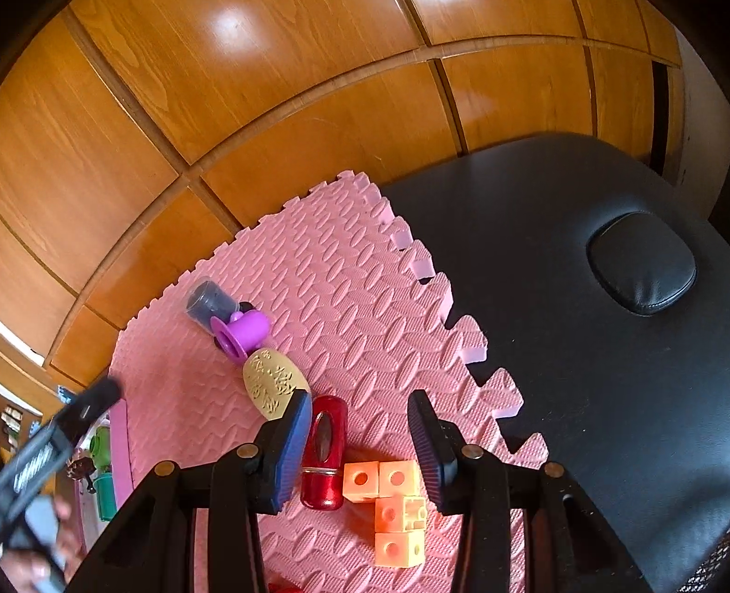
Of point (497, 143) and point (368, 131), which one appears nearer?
point (368, 131)

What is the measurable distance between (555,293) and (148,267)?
0.578 metres

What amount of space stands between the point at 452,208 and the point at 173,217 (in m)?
0.401

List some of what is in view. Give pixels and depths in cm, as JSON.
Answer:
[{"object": "red capsule", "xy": [322, 453], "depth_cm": 14.2}]

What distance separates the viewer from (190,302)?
23.1cm

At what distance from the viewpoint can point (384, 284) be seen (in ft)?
0.778

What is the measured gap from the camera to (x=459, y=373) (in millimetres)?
168

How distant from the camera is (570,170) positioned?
0.917 feet

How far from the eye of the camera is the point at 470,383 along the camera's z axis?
161 millimetres

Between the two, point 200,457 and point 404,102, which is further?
point 404,102

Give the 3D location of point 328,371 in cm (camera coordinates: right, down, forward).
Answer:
(-2.7, 5.5, 20.5)

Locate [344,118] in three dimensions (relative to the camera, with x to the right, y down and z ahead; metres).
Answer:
(-0.027, -0.250, 0.345)

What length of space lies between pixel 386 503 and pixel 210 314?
0.211 meters

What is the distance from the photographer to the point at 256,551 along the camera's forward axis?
39 millimetres

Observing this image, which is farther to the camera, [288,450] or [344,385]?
[344,385]

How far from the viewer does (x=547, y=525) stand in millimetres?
42

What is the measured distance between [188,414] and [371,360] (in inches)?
7.83

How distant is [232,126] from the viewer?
308 mm
